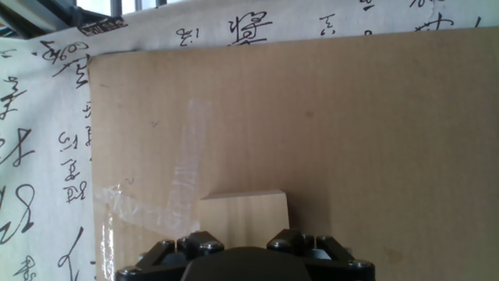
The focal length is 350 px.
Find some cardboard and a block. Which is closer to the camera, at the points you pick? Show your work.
Cardboard: at (348, 122), depth ≈ 29.3 cm
Block: at (243, 218), depth ≈ 19.7 cm
Comparison: 19.7 < 29.3
Answer: block
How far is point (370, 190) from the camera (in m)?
0.287
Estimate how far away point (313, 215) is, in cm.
28.4
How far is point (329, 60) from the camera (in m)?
0.300
